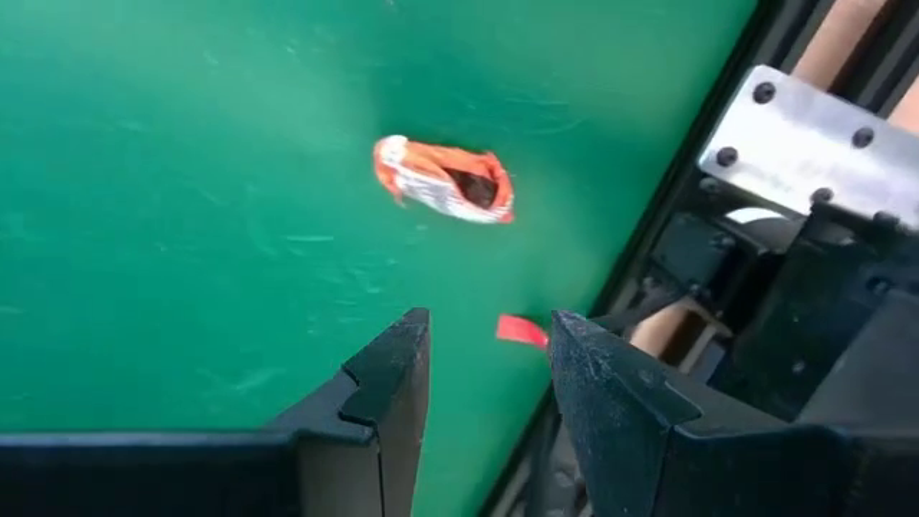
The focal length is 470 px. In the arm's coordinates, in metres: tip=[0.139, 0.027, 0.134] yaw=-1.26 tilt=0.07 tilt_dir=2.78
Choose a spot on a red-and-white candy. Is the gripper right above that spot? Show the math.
Red-and-white candy: pixel (441, 175)
Where the gripper would land: (493, 189)
Offset right in the image ≈ -0.024 m
Offset up in the image ≈ 0.008 m
Image right, in the arm's axes = (cos(yaw), sin(yaw)) = (cos(-1.26), sin(-1.26)) = (0.306, -0.952)
Image up, in the arm's axes = (-sin(yaw), cos(yaw)) = (0.952, 0.306)
Move = offset right × image right + offset up × image up = -0.024 × (0.306, -0.952) + 0.008 × (0.952, 0.306) = (0.000, 0.025) m
Goal = tip + move = (0.139, 0.027) + (0.000, 0.025) = (0.139, 0.052) m
Length of the move = √(0.000² + 0.025²) = 0.025 m
Lined up (within 0.02 m)? 0.025 ≥ 0.02, so no
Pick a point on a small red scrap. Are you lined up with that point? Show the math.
Small red scrap: pixel (523, 331)
Where the gripper would land: (493, 189)
Offset right in the image ≈ 0.022 m
Offset up in the image ≈ -0.090 m
Image right, in the arm's axes = (cos(yaw), sin(yaw)) = (cos(-1.26), sin(-1.26)) = (0.306, -0.952)
Image up, in the arm's axes = (-sin(yaw), cos(yaw)) = (0.952, 0.306)
Move = offset right × image right + offset up × image up = 0.022 × (0.306, -0.952) + (-0.090) × (0.952, 0.306) = (-0.079, -0.048) m
Goal = tip + move = (0.139, 0.027) + (-0.079, -0.048) = (0.060, -0.021) m
Length of the move = √((-0.079)² + (-0.048)²) = 0.092 m
Lined up (within 0.02 m)? 0.092 ≥ 0.02, so no
